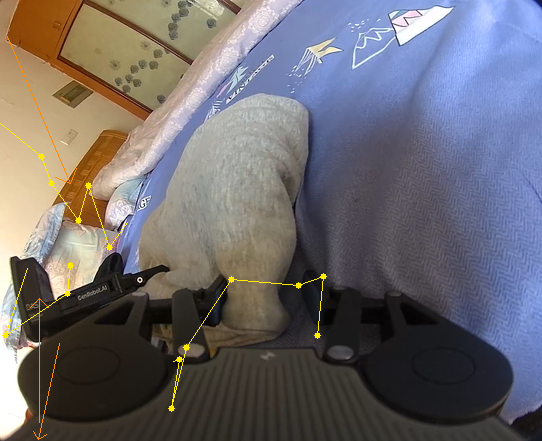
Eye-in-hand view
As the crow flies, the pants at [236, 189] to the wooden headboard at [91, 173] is 1.766 meters.
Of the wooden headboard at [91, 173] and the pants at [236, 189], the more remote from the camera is the wooden headboard.
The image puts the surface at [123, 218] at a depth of 1.062 meters.
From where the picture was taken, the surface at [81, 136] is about 1.567 meters away.
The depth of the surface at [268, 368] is 0.051 meters.
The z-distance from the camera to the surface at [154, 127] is 1.320 meters.
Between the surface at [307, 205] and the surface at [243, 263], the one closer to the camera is the surface at [243, 263].
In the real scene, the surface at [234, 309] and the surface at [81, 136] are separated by 2.196 meters, point to point.
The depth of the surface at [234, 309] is 0.113 meters.
